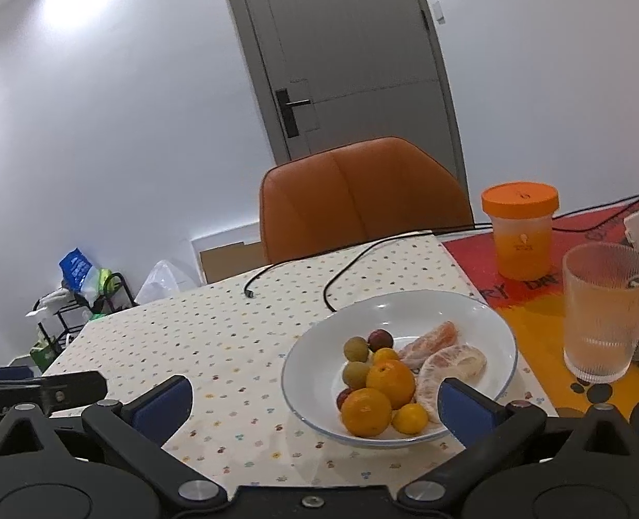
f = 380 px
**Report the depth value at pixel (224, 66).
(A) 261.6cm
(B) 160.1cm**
B

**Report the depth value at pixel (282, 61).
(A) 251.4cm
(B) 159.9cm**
B

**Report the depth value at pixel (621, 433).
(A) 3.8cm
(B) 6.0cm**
B

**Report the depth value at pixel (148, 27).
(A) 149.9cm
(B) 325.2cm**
A

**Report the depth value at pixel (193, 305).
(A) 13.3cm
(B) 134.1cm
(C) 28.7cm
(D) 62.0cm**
D

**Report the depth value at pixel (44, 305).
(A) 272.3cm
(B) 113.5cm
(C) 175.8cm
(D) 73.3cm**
C

